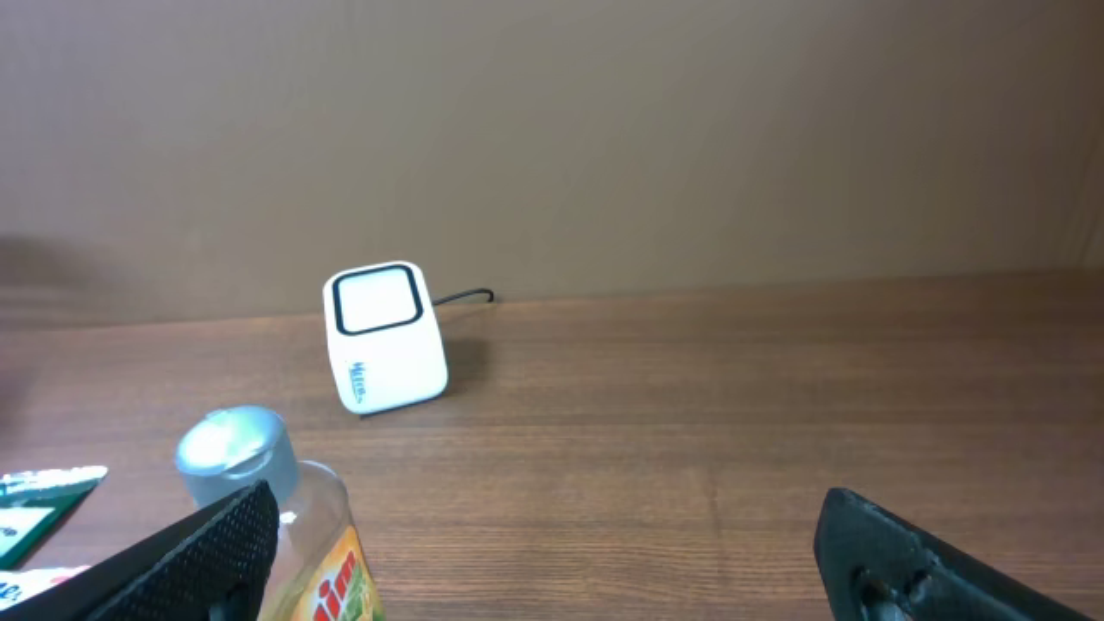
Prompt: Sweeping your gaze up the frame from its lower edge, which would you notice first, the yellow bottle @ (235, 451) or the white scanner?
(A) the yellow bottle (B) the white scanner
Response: A

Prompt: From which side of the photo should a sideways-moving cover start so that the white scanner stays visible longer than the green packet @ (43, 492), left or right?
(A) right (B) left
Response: B

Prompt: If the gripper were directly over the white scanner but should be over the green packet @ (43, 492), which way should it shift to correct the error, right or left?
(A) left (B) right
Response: A

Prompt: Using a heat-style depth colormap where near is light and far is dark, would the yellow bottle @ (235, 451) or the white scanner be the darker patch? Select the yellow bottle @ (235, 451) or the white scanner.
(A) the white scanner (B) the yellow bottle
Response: A

